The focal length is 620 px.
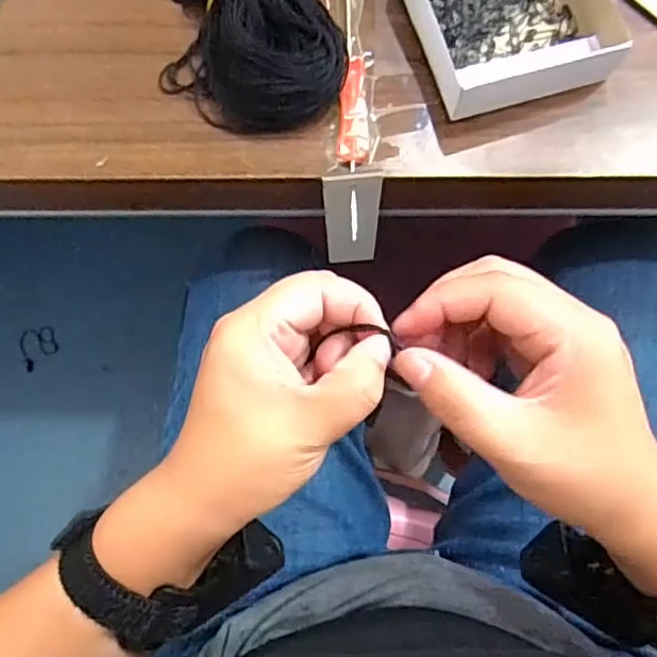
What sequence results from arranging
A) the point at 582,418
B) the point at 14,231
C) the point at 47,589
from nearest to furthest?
the point at 582,418 → the point at 47,589 → the point at 14,231

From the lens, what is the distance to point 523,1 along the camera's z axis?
0.361 metres

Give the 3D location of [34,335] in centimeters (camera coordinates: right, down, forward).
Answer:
(-51.9, 1.2, 109.4)

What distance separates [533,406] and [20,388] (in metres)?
1.071

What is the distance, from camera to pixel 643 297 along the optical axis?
1.407 feet

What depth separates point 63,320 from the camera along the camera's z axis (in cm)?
109.3

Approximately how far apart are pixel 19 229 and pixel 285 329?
100.3cm

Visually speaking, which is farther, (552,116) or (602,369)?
(552,116)

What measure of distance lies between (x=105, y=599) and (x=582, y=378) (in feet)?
0.693

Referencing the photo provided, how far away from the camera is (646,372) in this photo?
1.389ft

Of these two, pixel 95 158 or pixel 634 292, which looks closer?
pixel 95 158

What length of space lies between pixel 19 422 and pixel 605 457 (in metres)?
1.103

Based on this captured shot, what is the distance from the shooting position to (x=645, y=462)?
0.779 feet

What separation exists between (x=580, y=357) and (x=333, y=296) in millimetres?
96

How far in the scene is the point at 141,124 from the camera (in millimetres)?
348

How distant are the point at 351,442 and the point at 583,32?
316 mm

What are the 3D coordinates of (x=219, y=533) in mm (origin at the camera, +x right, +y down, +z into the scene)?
(-43, 81, 244)

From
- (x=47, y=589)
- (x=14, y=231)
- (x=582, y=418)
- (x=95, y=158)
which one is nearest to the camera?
(x=582, y=418)

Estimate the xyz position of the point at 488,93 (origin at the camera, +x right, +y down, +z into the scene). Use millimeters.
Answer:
(84, -123, 324)

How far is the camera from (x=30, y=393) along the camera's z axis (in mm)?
1100

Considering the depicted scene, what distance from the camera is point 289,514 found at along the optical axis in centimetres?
43.0

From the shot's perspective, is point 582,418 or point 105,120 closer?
point 582,418

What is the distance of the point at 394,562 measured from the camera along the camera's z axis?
39.5 cm
